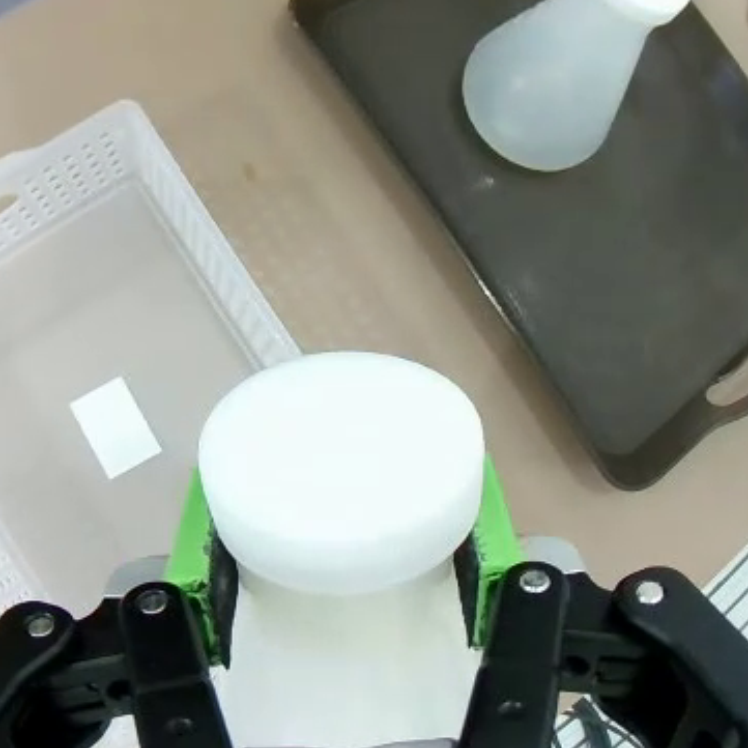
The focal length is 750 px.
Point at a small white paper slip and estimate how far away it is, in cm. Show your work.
Position in the image: (108, 413)
Edges: (94, 389), (136, 465)
Span in pixels = √((136 - 94)² + (465 - 389)²) = 87 px
Physical span ≈ 5.1 cm
Depth = focal length × physical span / span in pixels = 750 × 5.1 / 87 = 44.0 cm
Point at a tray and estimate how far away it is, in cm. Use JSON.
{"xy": [641, 266], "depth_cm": 47.8}
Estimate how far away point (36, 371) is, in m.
0.420
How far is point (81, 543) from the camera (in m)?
0.408
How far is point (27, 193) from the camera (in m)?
0.385
